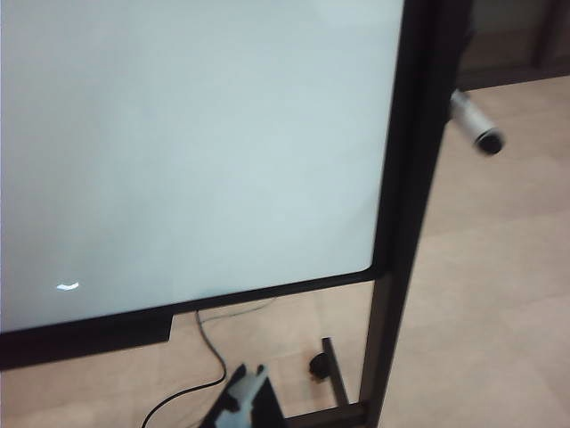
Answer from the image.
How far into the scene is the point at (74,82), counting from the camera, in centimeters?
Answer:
Depth: 23.1 centimeters.
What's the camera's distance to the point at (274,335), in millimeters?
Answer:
Estimated at 1119 millimeters.
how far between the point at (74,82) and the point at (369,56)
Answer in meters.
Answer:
It comes to 0.175 meters.
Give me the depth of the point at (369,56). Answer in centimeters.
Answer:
That's 25.3 centimeters.
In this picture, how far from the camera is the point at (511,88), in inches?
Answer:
Maybe 85.7 inches.
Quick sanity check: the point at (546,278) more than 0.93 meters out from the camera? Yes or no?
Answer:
yes
